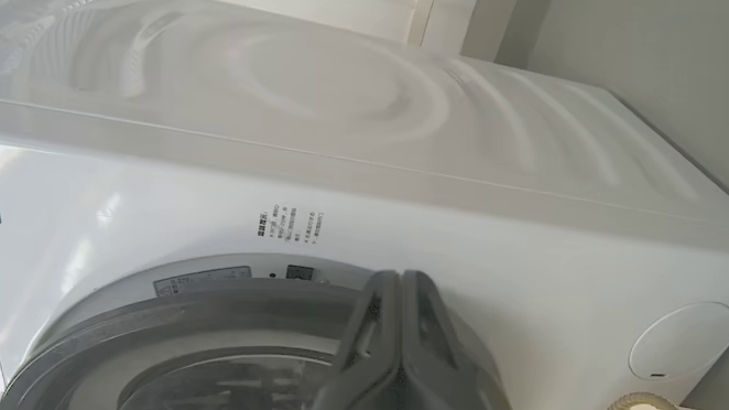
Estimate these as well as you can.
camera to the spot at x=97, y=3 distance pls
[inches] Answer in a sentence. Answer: In this image, the depth of the spot at x=97, y=3 is roughly 25.4 inches.
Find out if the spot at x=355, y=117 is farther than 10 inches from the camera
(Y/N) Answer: Y.
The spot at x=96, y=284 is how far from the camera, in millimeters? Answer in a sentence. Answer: Measured from the camera, the spot at x=96, y=284 is 428 millimeters away.
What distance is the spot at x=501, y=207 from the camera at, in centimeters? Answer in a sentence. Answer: The estimated depth of the spot at x=501, y=207 from the camera is 44.6 centimeters.
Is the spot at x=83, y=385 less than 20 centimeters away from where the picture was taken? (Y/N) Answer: N.
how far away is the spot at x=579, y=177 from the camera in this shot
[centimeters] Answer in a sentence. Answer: The spot at x=579, y=177 is at a depth of 53.6 centimeters.
